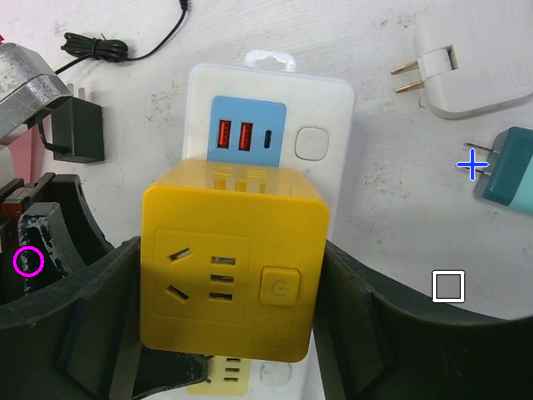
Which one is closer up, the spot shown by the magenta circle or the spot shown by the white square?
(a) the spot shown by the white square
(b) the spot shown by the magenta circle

(b) the spot shown by the magenta circle

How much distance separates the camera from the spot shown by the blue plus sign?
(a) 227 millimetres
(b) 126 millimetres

(a) 227 millimetres

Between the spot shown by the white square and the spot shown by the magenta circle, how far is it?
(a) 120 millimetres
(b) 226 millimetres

(b) 226 millimetres

